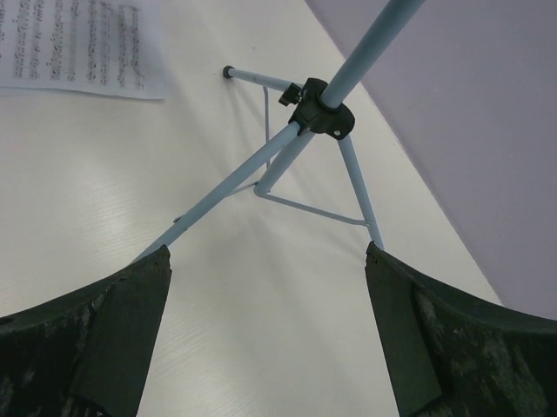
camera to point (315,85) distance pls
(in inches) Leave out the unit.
12.2
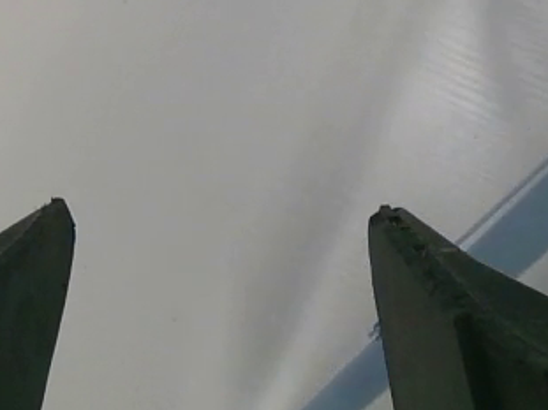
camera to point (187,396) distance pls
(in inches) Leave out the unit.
12.6
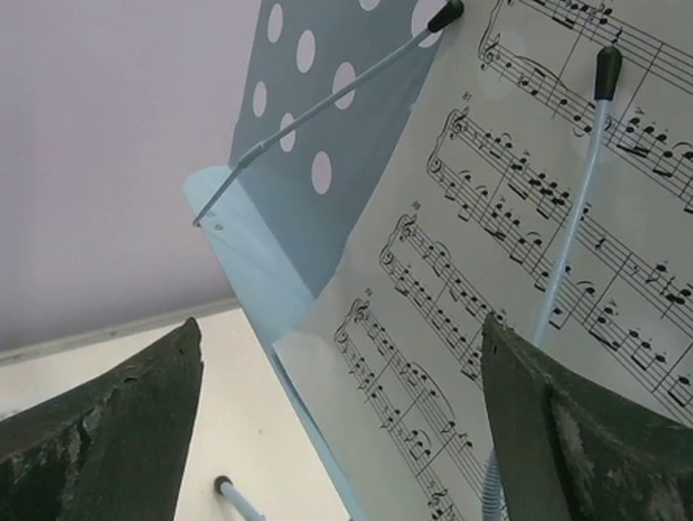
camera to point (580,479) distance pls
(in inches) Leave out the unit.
3.3
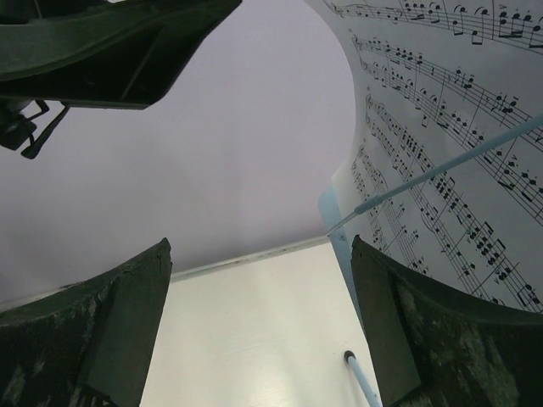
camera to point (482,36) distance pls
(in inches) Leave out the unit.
5.0
